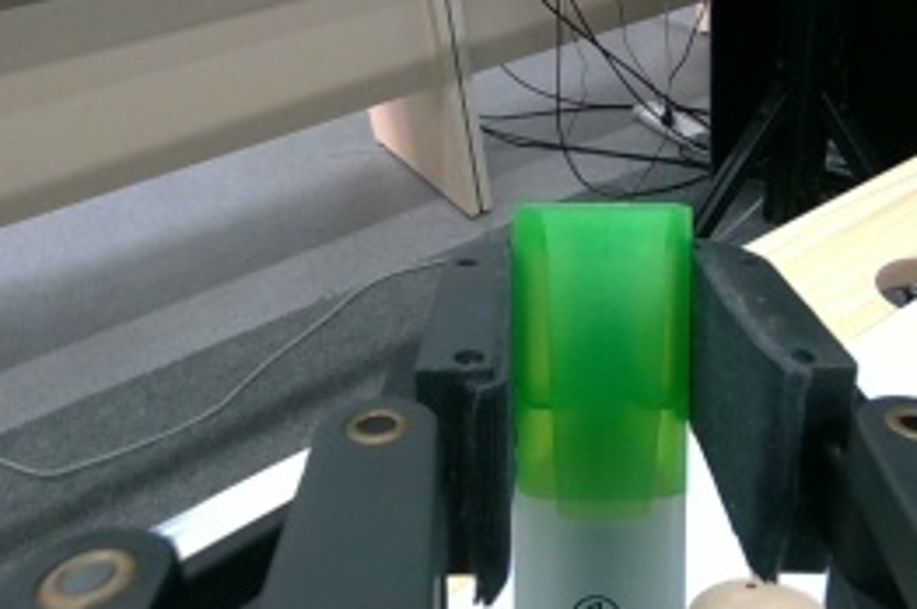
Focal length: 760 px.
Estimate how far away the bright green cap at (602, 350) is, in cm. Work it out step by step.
True size: about 3.7 cm
Opposite edges: (602, 208), (602, 509)
Apparent size = 509 - 208 = 301 px
Depth = focal length * true size / apparent size = 760 * 3.7 / 301 = 9.3 cm
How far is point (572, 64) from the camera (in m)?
2.116
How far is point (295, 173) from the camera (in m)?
2.112
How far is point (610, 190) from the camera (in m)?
1.801
